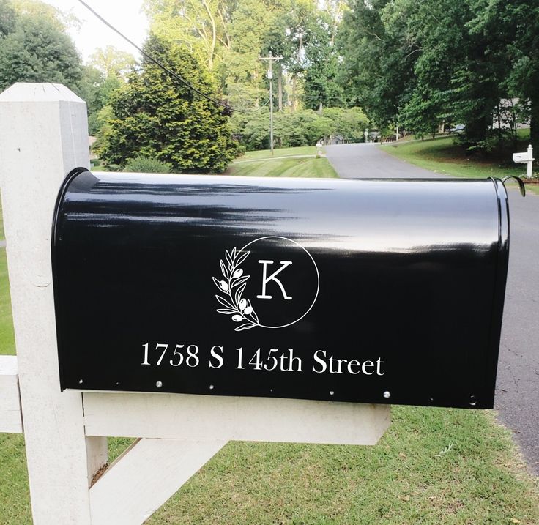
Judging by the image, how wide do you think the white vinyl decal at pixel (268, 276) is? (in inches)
4.8 in

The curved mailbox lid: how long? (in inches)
20.3 in

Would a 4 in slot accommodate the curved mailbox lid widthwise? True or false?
false

